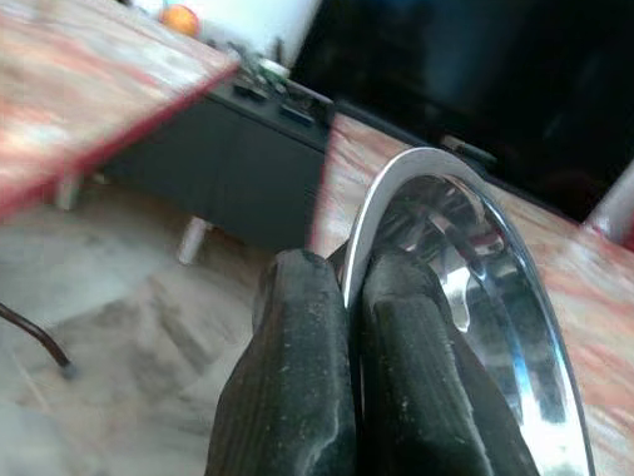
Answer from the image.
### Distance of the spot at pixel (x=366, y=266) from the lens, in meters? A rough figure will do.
0.10 m

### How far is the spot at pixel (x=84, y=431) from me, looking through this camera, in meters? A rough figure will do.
0.95 m

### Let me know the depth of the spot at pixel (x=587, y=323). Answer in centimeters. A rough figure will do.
59 cm

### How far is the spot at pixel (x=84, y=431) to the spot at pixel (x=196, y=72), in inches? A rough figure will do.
28 in

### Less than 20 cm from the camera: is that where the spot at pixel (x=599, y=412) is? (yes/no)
No

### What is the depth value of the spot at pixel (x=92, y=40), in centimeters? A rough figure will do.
61 cm

